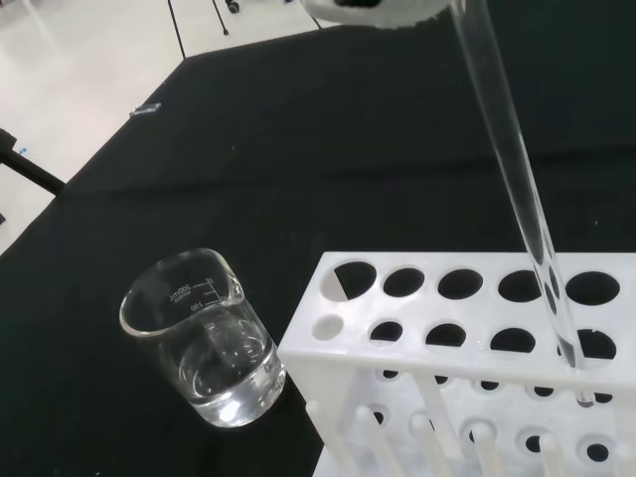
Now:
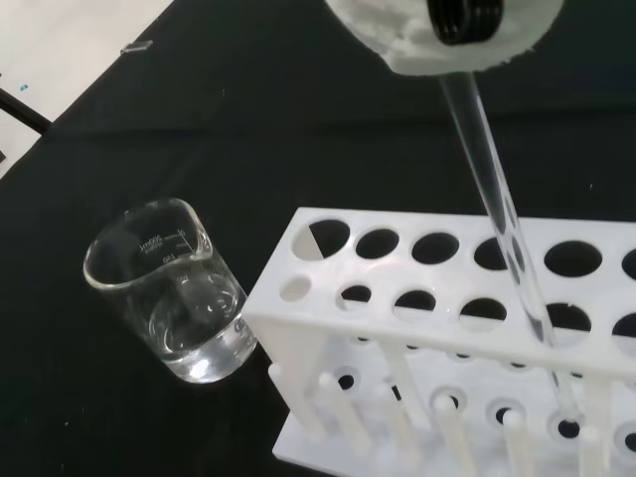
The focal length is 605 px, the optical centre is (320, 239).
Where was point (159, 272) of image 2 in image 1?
[191, 319]
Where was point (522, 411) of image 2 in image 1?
[554, 437]
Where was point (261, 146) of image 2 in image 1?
[274, 196]
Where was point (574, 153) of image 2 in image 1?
[577, 191]
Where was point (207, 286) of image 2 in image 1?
[233, 332]
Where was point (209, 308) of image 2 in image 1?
[236, 353]
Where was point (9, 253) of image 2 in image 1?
[30, 310]
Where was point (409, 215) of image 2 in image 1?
[432, 254]
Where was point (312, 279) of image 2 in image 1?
[343, 318]
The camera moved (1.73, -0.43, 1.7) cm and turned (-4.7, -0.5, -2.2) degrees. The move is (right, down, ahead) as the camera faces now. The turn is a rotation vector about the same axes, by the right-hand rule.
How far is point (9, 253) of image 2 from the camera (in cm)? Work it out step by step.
In image 1: (30, 310)
Lens distortion: small
Without the rotation = (30, 310) rotated by (4.7, 0.5, 2.2) degrees = (36, 249)
Disparity in x = 36 - 9 = 27 px
Pixels from centre = 36 - 320 = -284 px
Depth = (focal length * move right - pixels from centre * move ahead) / disparity = (605 * 1.73 - (-284) * 1.7) / 27 = (1046.65 - (-482.8)) / 27 = 1529.45 / 27 = 56.6 cm
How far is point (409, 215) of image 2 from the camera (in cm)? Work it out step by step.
In image 1: (432, 254)
Lens distortion: small
Without the rotation = (432, 254) rotated by (4.7, 0.5, 2.2) degrees = (438, 209)
Disparity in x = 438 - 409 = 29 px
Pixels from centre = 438 - 320 = 118 px
Depth = (focal length * move right - pixels from centre * move ahead) / disparity = (605 * 1.73 - 118 * 1.7) / 29 = (1046.65 - 200.6) / 29 = 846.05 / 29 = 29.2 cm
